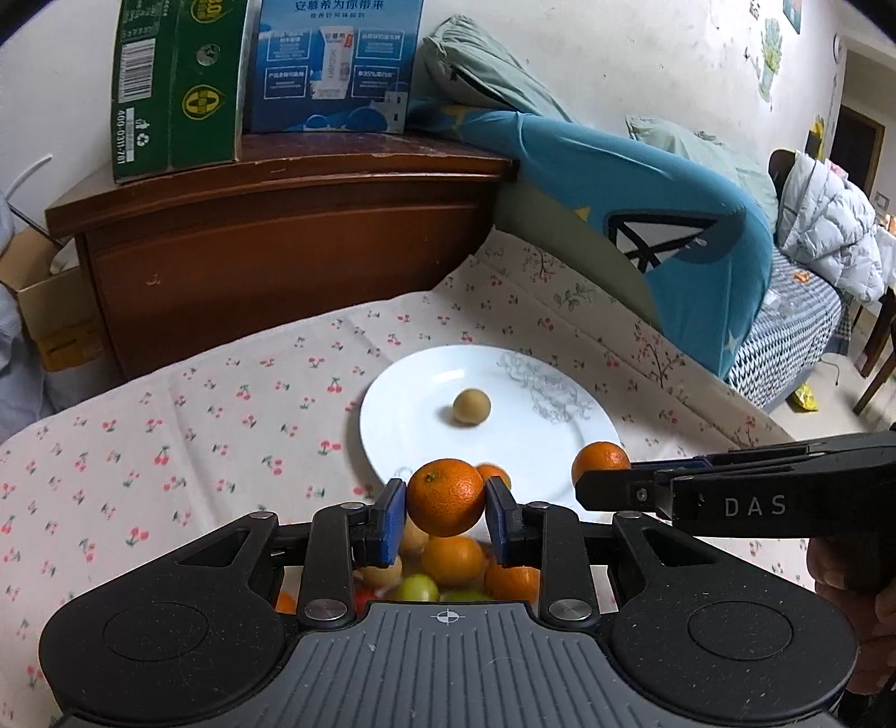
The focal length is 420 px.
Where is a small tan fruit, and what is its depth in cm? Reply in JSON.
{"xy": [472, 407], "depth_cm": 31.6}
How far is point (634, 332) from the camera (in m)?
0.364
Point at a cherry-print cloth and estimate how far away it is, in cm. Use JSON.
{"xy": [223, 425], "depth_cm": 28.6}
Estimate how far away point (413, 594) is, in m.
0.200
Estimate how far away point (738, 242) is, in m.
0.263
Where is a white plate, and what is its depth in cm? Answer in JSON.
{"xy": [520, 442], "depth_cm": 32.3}
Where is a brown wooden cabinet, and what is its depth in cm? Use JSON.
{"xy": [279, 240], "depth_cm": 36.6}
